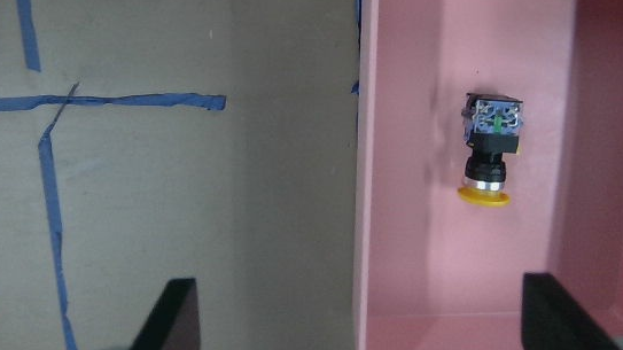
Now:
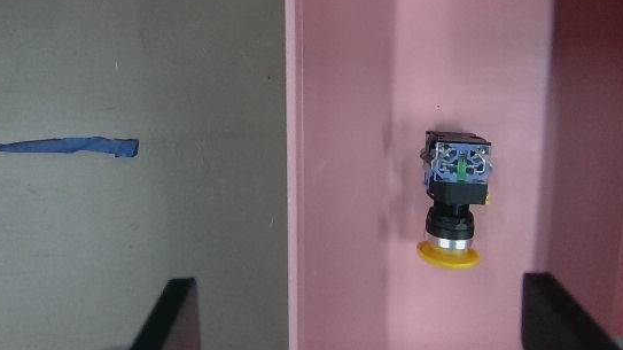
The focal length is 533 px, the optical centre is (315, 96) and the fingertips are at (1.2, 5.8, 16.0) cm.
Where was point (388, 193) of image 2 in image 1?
[433, 146]
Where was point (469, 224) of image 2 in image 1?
[502, 170]
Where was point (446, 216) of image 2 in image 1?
[483, 162]
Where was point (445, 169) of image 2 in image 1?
[484, 122]
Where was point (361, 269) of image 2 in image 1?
[408, 210]
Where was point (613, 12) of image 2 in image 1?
out of view
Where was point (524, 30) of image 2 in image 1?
[553, 10]
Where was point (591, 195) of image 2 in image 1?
[605, 151]
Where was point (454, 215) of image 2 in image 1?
[490, 162]
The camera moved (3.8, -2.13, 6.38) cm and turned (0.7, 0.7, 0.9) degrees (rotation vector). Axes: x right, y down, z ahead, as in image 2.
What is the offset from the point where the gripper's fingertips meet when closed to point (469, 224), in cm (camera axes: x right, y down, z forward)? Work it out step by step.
Match in image 1: (502, 170)
Lens distortion: small
With the camera's turn undone = (502, 170) rotated by (-0.7, -0.7, -0.9) degrees = (496, 173)
Disparity in y = 173 - 224 = -51 px
Pixels from centre = 173 - 96 = 77 px
Depth = (focal length × move down - pixels from centre × move ahead) / disparity = (533 × (-2.13) - 77 × 6.38) / (-51) = (-1135.29 - 491.26) / (-51) = -1626.55 / (-51) = 31.9 cm
Right of the camera = (x - centre x) × depth / focal length = (469 - 315) × 31.9 / 533 = 9.2 cm
Down from the camera = (y - centre y) × depth / focal length = (224 - 96) × 31.9 / 533 = 7.7 cm
Offset = (right, down, depth) - fingertips = (9.2, 7.7, 31.9) - (1.2, 5.8, 16.0) = (8.0, 1.9, 15.9) cm
Between the fingers? no
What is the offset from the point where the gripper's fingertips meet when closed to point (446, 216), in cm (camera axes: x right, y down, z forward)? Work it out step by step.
Match in image 1: (483, 162)
Lens distortion: small
With the camera's turn undone = (483, 162) rotated by (-0.7, -0.7, -0.9) degrees = (477, 166)
Disparity in y = 166 - 216 = -50 px
Pixels from centre = 166 - 96 = 70 px
Depth = (focal length × move down - pixels from centre × move ahead) / disparity = (533 × (-2.13) - 70 × 6.38) / (-50) = (-1135.29 - 446.6) / (-50) = -1581.89 / (-50) = 31.6 cm
Right of the camera = (x - centre x) × depth / focal length = (446 - 315) × 31.6 / 533 = 7.8 cm
Down from the camera = (y - centre y) × depth / focal length = (216 - 96) × 31.6 / 533 = 7.1 cm
Offset = (right, down, depth) - fingertips = (7.8, 7.1, 31.6) - (1.2, 5.8, 16.0) = (6.6, 1.3, 15.6) cm
Between the fingers? no
